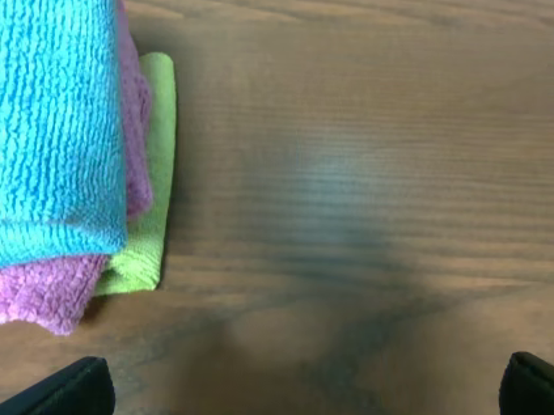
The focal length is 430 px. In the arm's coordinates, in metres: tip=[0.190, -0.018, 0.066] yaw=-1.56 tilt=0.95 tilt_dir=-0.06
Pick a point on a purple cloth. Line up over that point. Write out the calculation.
Purple cloth: pixel (38, 291)
Going straight down, the gripper lands at: (278, 408)
Gap right in the picture ≈ -0.083 m
Gap up in the picture ≈ 0.032 m
Picture right, in the arm's axes = (cos(yaw), sin(yaw)) = (cos(-1.56), sin(-1.56)) = (0.011, -1.000)
Picture up, in the arm's axes = (-sin(yaw), cos(yaw)) = (1.000, 0.011)
Move = gap right · picture right + gap up · picture up = -0.083 · (0.011, -1.000) + 0.032 · (1.000, 0.011) = (0.031, 0.083) m
Goal = tip + move = (0.190, -0.018) + (0.031, 0.083) = (0.221, 0.065) m
Length of the move = √(0.031² + 0.083²) = 0.089 m
Lined up to begin with (within 0.02 m)? 0.089 ≥ 0.02, so no
